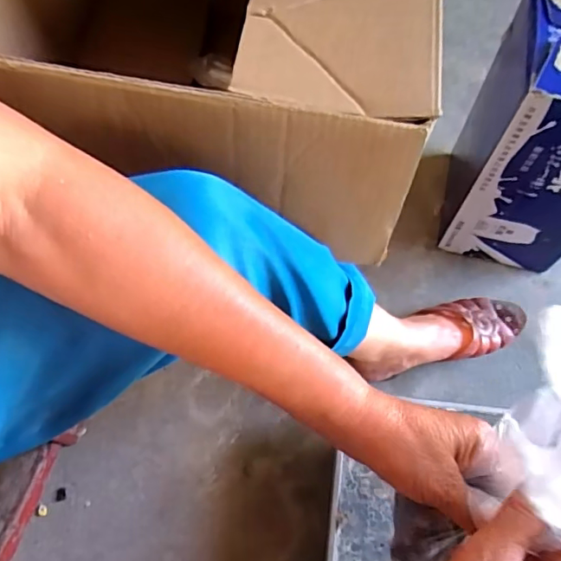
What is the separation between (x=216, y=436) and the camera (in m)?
0.667

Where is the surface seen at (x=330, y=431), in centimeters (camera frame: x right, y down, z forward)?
(2.9, 8.8, 29.0)

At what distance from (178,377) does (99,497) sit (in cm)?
17.7

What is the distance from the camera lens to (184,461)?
65.4 centimetres

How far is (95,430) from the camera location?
66.6cm

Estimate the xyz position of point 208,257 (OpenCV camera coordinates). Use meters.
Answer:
(-0.038, -0.011, 0.282)

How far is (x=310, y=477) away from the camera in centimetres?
64.2

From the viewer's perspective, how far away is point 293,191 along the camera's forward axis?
431 mm

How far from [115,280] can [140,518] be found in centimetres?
48.1

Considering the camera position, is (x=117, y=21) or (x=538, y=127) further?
(x=117, y=21)

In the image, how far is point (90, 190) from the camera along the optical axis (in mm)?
262

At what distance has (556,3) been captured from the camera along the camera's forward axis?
55.8 centimetres

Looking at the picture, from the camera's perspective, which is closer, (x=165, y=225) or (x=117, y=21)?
(x=165, y=225)

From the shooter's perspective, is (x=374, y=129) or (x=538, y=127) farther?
(x=538, y=127)

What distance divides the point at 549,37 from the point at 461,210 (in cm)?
22.0

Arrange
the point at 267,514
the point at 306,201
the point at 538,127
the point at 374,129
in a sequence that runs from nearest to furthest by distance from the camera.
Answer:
the point at 374,129, the point at 306,201, the point at 538,127, the point at 267,514

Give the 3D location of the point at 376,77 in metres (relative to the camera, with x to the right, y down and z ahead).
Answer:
(0.072, -0.149, 0.398)

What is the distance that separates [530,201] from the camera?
0.641 m

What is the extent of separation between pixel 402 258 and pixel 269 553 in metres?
0.447

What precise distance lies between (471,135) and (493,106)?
0.186ft

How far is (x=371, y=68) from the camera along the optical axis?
1.317 ft

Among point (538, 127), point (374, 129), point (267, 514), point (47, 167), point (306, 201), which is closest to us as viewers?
point (47, 167)

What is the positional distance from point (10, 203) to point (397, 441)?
0.227 meters
